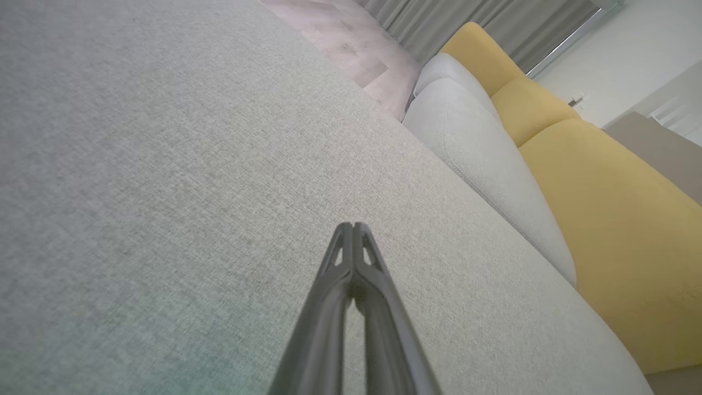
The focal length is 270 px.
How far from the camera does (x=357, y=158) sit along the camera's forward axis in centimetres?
24.2

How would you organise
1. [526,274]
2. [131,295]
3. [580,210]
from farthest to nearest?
[580,210], [526,274], [131,295]

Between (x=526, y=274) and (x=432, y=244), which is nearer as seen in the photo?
(x=432, y=244)

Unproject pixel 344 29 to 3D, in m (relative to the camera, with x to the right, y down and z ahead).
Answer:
(-0.051, -1.378, 2.005)

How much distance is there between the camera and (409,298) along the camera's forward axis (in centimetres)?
18.5

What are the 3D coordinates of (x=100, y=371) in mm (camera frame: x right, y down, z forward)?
(-89, 57, 90)

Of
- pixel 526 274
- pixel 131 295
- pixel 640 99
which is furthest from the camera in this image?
pixel 640 99

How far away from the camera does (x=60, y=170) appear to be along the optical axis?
110 mm

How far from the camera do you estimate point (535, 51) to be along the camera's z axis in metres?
2.895

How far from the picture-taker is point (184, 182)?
138 millimetres

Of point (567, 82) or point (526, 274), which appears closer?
point (526, 274)

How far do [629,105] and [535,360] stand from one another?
2.054 metres

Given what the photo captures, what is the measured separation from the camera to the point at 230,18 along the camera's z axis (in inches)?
10.59

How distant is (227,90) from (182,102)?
0.038 m

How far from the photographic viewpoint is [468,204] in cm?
34.9

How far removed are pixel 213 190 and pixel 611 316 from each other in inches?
36.94

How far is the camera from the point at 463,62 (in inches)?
93.31

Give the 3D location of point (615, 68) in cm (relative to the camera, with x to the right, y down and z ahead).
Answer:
(186.9, -101.0, 178.7)

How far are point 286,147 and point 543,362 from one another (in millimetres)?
295

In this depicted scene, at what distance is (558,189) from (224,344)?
1294 millimetres

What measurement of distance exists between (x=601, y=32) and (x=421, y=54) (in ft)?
5.626

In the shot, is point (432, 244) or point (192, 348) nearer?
point (192, 348)

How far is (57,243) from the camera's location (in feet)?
0.323
